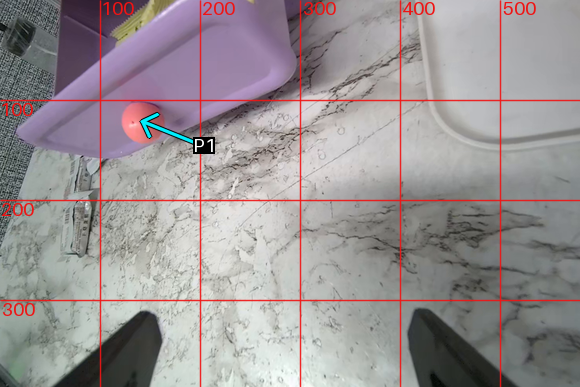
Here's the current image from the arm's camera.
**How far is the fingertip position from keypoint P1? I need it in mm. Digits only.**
132

